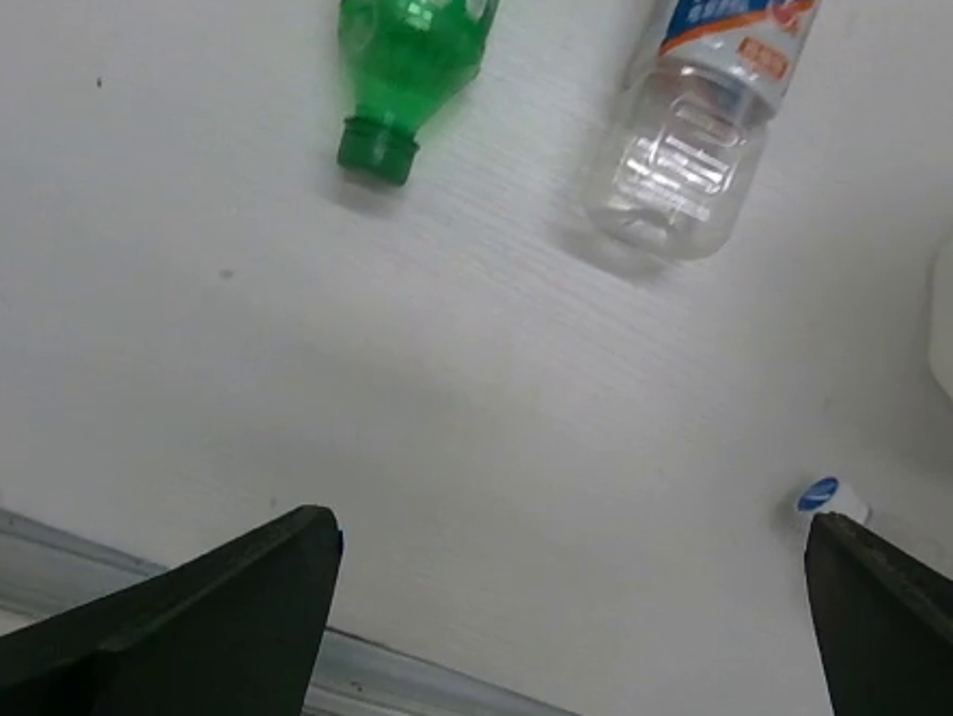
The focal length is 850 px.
Starting from the middle of the photo, should the arm slide left or right to touch the white-red bottle at (712,91)?
Answer: right
Hit the white-red bottle at (712,91) sideways toward the farthest side edge of the frame. Which way is that, left or right?
Answer: left
